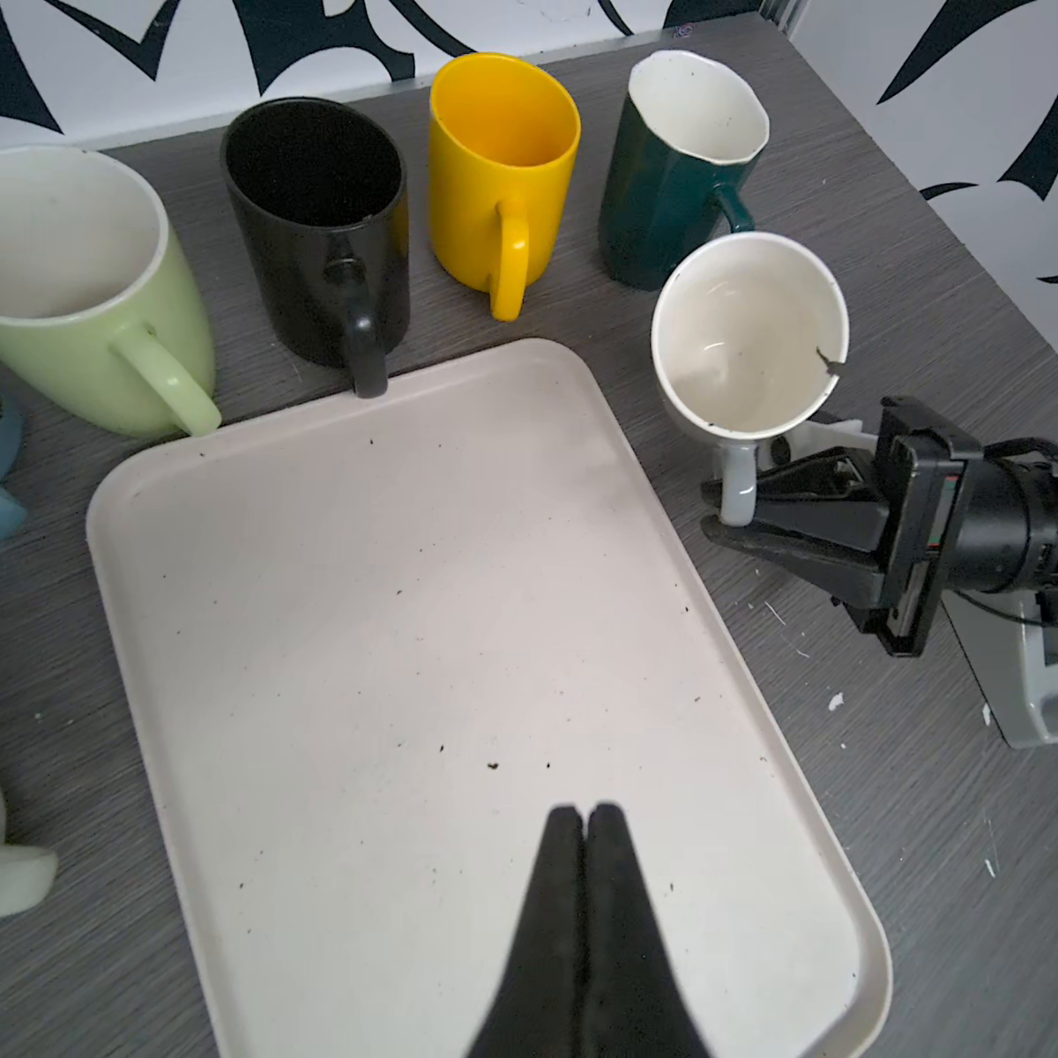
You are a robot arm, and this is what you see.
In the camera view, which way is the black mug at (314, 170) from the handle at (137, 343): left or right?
right
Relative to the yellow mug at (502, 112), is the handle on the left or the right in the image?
left
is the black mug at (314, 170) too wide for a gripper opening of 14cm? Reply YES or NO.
NO
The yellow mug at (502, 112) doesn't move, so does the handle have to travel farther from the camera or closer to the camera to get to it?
farther
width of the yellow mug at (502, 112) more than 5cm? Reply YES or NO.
YES
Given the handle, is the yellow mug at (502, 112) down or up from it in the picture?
up
